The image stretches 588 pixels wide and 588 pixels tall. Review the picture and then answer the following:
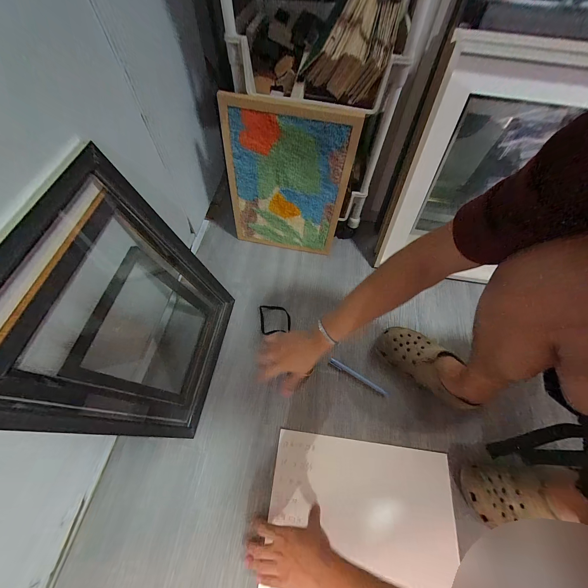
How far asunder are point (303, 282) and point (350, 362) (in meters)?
0.246

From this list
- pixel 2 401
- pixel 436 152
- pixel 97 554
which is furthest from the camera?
pixel 436 152

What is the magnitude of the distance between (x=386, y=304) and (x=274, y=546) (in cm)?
43.3

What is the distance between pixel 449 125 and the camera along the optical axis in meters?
0.546

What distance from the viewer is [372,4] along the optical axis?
0.493 m

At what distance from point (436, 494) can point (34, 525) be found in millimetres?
662

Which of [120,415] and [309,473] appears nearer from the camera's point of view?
[120,415]

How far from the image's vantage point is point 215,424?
1.847 feet

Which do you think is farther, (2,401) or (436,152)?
(436,152)

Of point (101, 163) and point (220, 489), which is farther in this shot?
point (220, 489)

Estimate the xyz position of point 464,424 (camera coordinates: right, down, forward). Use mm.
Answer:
(366, 281, 553)

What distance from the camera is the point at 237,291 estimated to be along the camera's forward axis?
68.3 cm

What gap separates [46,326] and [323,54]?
1.955 ft

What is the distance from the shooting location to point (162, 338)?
62.2 centimetres

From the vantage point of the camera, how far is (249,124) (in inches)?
20.00

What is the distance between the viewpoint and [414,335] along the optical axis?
24.61 inches

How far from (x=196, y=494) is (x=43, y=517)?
0.223 metres

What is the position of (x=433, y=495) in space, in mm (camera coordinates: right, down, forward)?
(274, 396, 508)

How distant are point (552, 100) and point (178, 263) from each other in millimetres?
819

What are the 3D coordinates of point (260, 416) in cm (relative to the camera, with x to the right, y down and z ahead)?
(-7.4, 27.1, 57.2)

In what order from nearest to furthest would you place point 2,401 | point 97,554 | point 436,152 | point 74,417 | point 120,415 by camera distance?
point 2,401 < point 74,417 < point 120,415 < point 97,554 < point 436,152

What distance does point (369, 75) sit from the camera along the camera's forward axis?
0.445 meters

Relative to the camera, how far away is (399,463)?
53.6cm
